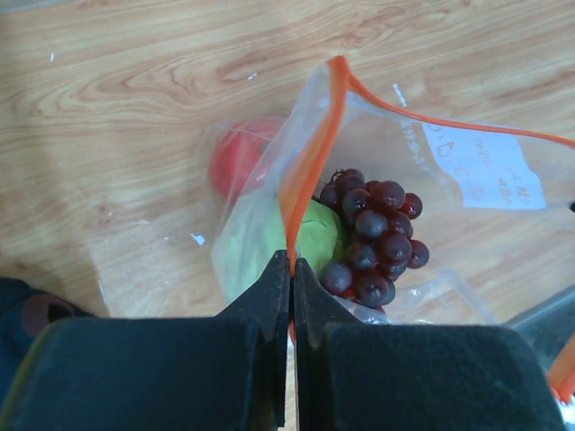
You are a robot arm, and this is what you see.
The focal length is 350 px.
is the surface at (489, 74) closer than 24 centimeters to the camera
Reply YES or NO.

NO

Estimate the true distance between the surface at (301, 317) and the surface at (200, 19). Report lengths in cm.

~31.8 centimeters

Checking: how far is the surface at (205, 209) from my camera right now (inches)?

~12.7 inches

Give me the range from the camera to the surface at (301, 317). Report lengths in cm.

~8.3 centimeters

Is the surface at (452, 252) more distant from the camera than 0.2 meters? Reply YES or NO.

YES

